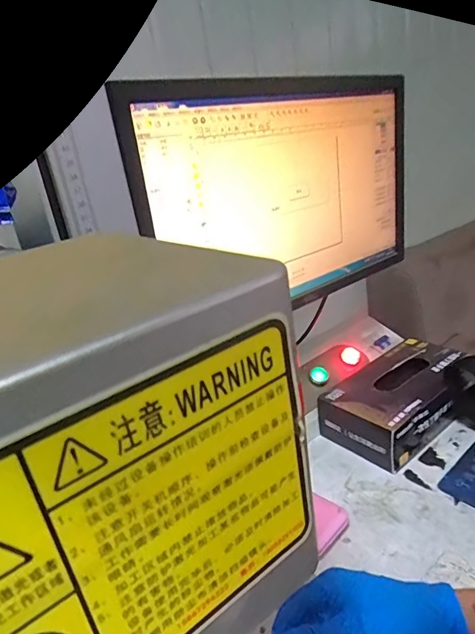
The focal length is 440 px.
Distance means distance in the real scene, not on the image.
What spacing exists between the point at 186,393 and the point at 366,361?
65.8 centimetres

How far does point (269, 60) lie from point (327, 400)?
1.944ft

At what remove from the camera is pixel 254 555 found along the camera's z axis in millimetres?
112

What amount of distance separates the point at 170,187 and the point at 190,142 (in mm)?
49

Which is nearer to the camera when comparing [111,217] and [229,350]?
[229,350]

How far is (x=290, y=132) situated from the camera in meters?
0.49

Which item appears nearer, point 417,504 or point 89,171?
point 89,171

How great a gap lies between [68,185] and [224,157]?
176mm

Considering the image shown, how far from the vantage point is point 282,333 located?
0.330 feet

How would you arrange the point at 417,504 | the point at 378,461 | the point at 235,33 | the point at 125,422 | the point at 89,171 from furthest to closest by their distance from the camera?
the point at 235,33, the point at 378,461, the point at 417,504, the point at 89,171, the point at 125,422

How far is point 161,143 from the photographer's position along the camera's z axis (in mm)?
401

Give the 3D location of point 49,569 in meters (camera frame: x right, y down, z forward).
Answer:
(-0.033, 0.044, 0.077)

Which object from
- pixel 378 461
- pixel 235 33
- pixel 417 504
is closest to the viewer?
pixel 417 504

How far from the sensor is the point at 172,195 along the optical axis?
415 mm

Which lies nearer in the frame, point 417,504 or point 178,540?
point 178,540

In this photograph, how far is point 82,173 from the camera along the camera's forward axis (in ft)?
1.09

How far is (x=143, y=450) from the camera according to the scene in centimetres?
8.4

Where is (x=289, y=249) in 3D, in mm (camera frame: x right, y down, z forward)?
(63, -81, 535)

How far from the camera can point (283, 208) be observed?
50.9 centimetres

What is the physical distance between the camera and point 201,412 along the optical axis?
9.1 cm

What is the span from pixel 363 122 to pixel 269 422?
21.63 inches

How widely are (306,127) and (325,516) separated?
43.6cm

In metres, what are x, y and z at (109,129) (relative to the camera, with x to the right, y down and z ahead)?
(-0.099, -0.145, 0.341)
